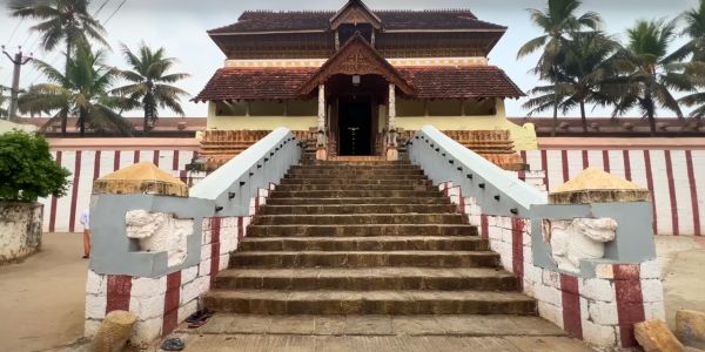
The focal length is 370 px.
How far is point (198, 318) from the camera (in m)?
3.49
